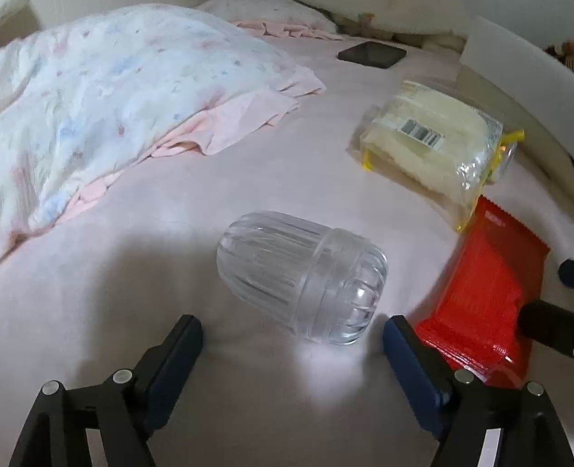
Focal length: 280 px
Can you tell how far the point at (127,226) is from the camera?

15 centimeters.

What's the camera depth reading for the point at (88,289)?

12 centimeters.

What's the depth to the point at (377,310)?

11 centimeters.

